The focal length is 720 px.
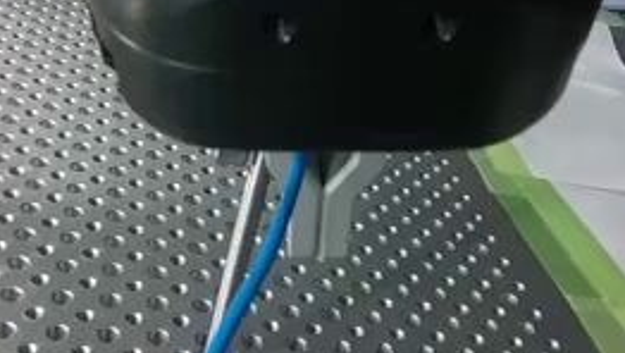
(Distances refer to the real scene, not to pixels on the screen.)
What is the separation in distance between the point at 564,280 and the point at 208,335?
0.22m

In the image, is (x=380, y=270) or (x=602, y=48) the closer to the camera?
(x=380, y=270)

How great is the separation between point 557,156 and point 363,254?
0.23m

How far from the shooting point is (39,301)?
11.51 inches

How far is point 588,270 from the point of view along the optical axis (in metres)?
0.42

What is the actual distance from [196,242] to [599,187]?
0.994ft

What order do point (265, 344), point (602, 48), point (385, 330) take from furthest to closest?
point (602, 48) > point (385, 330) > point (265, 344)

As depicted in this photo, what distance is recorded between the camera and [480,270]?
39.2 centimetres

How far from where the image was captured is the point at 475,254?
404 mm

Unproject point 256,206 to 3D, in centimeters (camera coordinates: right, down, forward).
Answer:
(-1.8, 1.0, 23.7)

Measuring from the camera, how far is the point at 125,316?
299 millimetres

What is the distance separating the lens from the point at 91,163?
384 mm

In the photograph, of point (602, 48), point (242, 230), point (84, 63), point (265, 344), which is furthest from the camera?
point (602, 48)

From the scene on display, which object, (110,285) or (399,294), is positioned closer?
(110,285)

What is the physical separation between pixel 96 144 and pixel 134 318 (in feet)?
0.44

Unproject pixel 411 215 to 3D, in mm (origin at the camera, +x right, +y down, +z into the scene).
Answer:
(57, 23, 420)

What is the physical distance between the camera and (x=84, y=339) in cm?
28.2

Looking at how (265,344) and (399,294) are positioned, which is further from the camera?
(399,294)

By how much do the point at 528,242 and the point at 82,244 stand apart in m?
0.25

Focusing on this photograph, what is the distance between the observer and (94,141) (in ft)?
1.32

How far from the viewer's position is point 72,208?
0.35 m

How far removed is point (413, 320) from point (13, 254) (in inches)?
7.37

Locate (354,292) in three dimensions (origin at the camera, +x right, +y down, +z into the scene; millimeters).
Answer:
(20, 56, 350)
